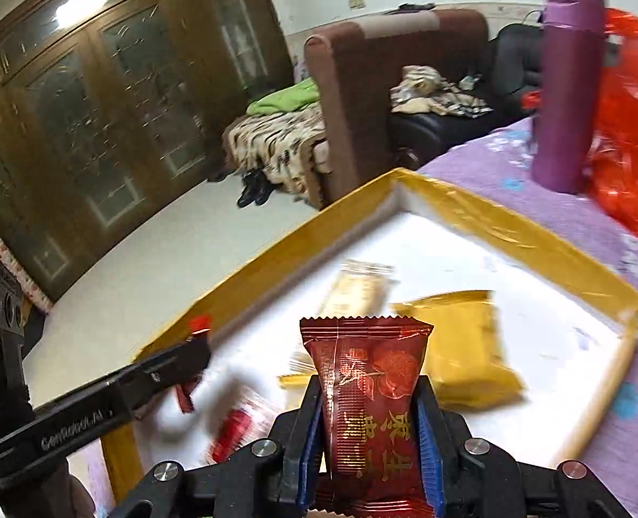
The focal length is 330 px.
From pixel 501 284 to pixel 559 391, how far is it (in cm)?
9.0

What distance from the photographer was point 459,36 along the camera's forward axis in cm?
122.9

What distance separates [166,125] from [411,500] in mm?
3094

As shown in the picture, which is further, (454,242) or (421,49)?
(421,49)

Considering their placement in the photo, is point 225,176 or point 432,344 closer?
point 432,344

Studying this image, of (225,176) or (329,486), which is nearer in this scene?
(329,486)

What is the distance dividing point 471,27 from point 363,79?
75.2 cm

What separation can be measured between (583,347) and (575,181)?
195 mm

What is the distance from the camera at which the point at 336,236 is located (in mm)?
280

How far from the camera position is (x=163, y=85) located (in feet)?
7.710

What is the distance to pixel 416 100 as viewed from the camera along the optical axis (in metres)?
1.139

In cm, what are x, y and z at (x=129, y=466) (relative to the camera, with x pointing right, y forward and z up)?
(-14.0, 16.9, -13.5)

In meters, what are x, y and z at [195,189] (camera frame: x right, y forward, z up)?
(-1.137, 2.847, 0.651)

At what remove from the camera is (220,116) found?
9.164ft

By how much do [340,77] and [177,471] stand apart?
1269mm

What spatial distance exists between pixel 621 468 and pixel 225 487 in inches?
7.95

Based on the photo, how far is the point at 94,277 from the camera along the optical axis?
2396 mm

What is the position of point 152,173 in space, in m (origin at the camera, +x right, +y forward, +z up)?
(-1.500, 2.643, 0.794)

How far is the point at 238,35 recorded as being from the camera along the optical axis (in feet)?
8.223

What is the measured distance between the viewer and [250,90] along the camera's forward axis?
2841 mm

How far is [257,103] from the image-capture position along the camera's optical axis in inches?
91.86

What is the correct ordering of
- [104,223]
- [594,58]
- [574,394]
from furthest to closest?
1. [104,223]
2. [594,58]
3. [574,394]

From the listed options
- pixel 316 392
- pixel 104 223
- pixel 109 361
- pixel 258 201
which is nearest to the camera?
pixel 316 392
